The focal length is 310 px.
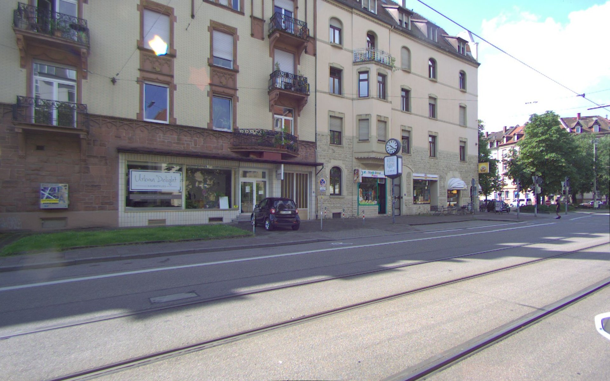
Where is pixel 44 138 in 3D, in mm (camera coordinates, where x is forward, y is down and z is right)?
(13401, -2240, -11263)

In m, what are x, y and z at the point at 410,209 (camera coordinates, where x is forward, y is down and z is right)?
(26.95, 1.37, 8.85)

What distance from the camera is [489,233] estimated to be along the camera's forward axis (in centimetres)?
1383

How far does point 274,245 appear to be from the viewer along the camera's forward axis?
34.7 feet

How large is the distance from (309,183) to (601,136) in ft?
215

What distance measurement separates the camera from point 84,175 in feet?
46.4

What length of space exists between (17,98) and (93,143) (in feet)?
9.81

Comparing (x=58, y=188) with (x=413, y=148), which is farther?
(x=413, y=148)

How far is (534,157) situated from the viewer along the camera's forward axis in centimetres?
4222

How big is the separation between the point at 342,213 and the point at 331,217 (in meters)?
1.43

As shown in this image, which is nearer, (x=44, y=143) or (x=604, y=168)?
(x=44, y=143)

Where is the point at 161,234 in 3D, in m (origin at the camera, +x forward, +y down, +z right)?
(10.95, 1.41, -5.10)

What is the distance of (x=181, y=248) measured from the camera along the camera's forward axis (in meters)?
9.67

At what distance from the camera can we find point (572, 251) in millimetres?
8637

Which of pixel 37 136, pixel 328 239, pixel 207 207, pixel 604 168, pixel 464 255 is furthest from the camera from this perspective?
pixel 604 168

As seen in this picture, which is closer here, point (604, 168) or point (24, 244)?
point (24, 244)

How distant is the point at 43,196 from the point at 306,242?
442 inches

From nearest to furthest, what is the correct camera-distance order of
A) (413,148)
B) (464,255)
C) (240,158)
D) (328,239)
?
(464,255) < (328,239) < (240,158) < (413,148)

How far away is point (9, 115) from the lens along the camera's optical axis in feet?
41.0

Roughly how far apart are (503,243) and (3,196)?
19.0 metres

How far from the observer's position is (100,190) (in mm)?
14489

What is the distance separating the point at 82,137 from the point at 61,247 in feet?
21.4

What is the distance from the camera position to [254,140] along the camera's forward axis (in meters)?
18.7
